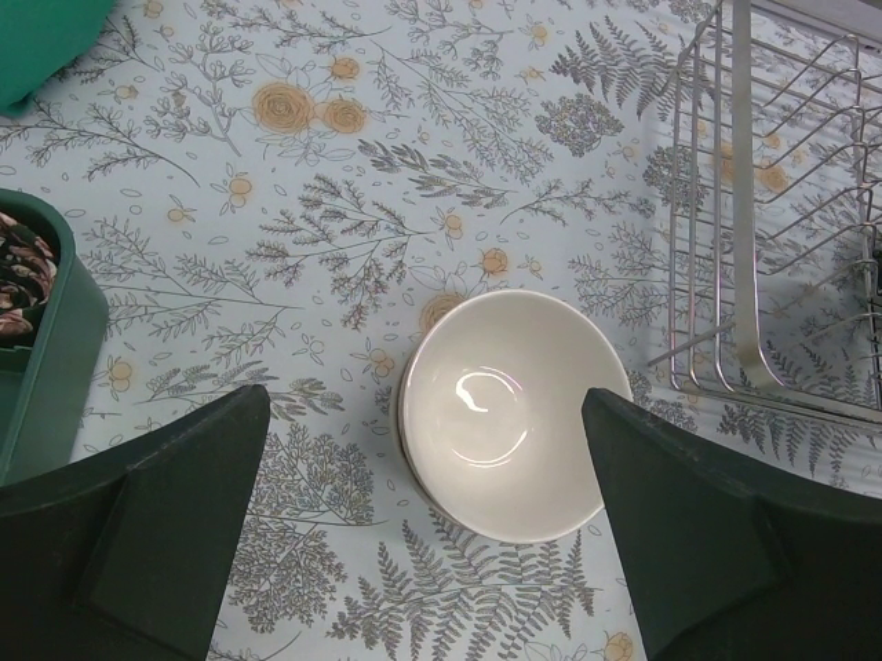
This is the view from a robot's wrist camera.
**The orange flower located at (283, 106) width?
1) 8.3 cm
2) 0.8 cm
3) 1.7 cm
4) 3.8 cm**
4

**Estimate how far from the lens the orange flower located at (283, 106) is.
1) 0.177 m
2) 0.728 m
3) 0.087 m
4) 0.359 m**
4

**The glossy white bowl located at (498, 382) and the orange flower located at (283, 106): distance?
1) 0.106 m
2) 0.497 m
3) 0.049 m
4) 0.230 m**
4

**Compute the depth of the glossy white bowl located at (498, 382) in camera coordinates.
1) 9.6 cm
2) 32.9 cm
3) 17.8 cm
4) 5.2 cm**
2

